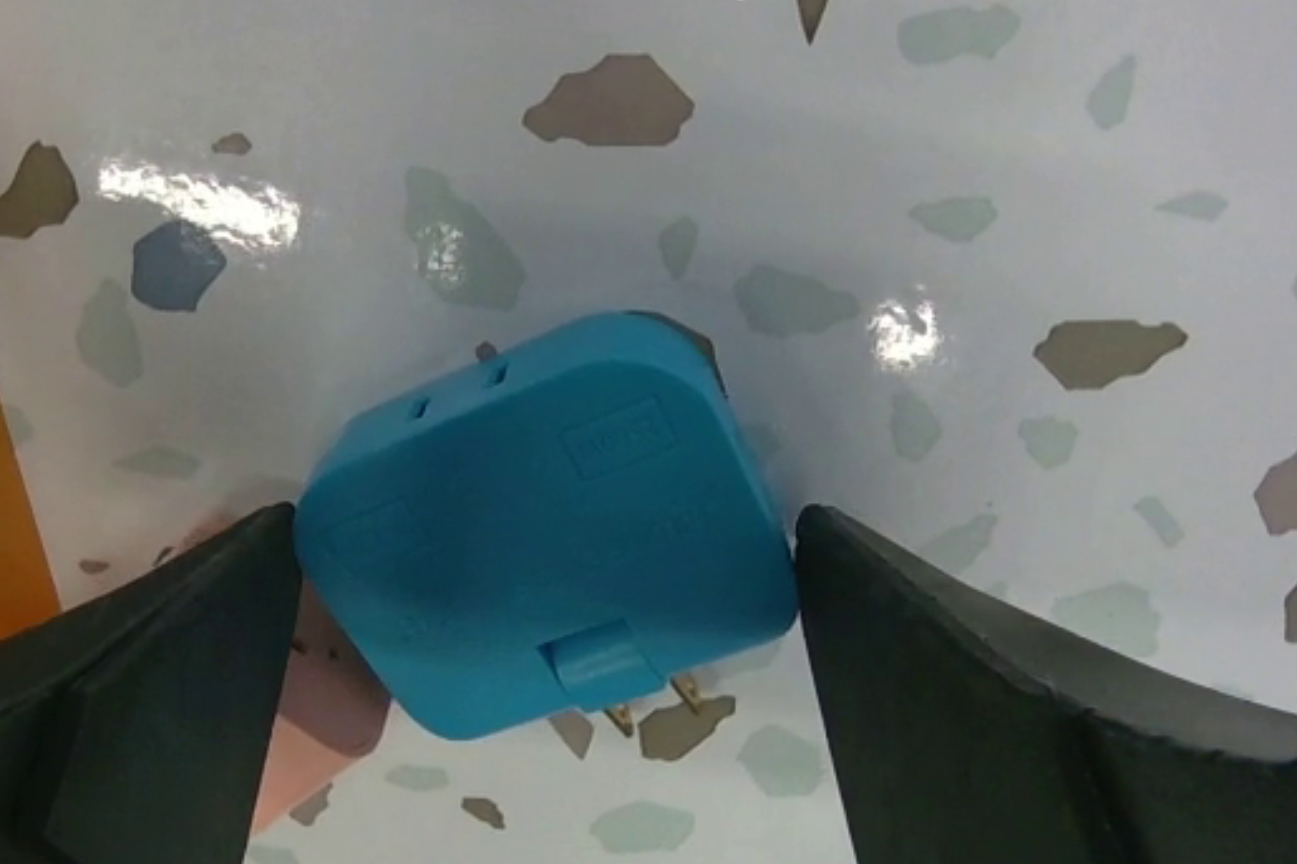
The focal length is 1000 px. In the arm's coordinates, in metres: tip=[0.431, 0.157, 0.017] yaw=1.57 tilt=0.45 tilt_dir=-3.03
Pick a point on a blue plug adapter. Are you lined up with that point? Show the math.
Blue plug adapter: pixel (542, 532)
Spot straight below the gripper: (544, 529)
Offset right in the image ≈ 0.001 m
Offset up in the image ≈ 0.006 m
Image right, in the arm's axes = (cos(yaw), sin(yaw)) = (cos(1.57), sin(1.57)) = (0.001, 1.000)
Image up, in the arm's axes = (-sin(yaw), cos(yaw)) = (-1.000, 0.001)
Move = offset right · image right + offset up · image up = 0.001 · (0.001, 1.000) + 0.006 · (-1.000, 0.001) = (-0.006, 0.001) m
Target = tip + move = (0.431, 0.157) + (-0.006, 0.001) = (0.425, 0.158) m
Distance to move = √((-0.006)² + 0.001²) = 0.006 m
Lined up (within 0.02 m)? 0.006 < 0.02, so yes
